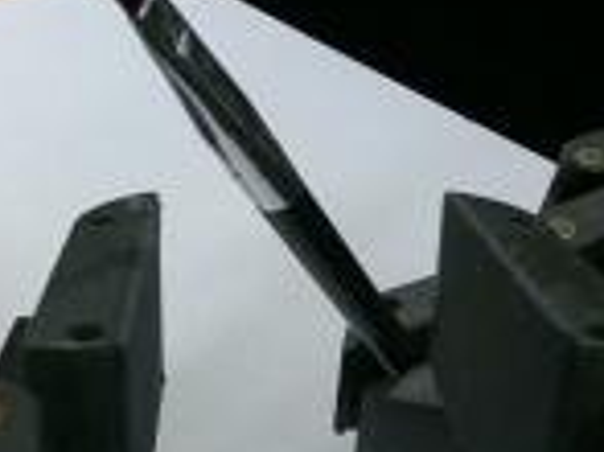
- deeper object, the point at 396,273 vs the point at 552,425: The point at 396,273
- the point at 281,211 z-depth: 10.5 cm
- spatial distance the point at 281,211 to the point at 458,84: 104.3 cm
